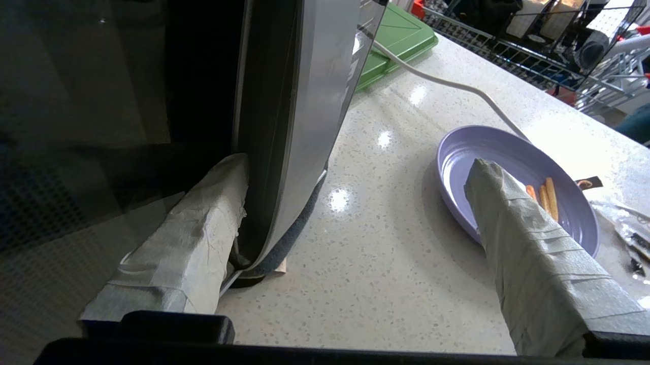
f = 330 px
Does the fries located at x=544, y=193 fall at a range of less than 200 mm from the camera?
no
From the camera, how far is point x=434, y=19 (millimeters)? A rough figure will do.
1027 mm
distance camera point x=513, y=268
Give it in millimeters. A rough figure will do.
90 mm
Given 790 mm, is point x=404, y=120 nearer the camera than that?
yes
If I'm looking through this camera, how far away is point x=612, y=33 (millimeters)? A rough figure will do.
824 mm
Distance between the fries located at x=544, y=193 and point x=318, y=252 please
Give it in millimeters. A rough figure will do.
307 mm
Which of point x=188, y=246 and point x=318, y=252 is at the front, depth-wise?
point x=188, y=246
